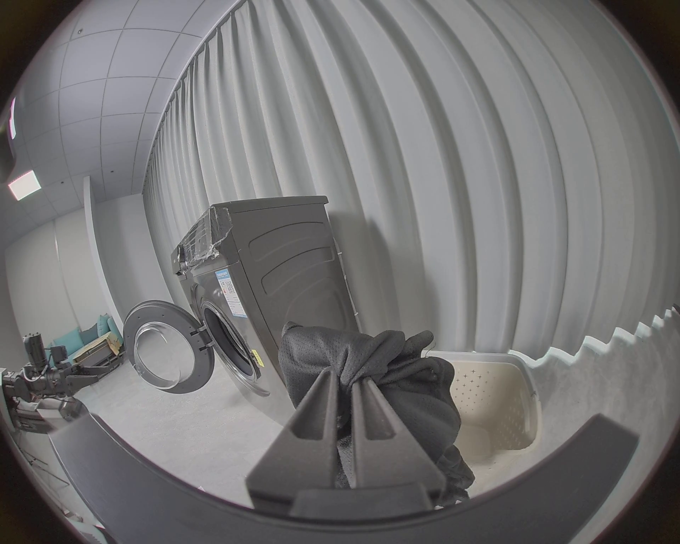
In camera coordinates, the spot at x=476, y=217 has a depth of 54.0 centimeters.
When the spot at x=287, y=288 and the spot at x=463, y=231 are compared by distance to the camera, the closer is the spot at x=287, y=288.
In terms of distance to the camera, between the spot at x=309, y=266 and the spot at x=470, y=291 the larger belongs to the spot at x=470, y=291.
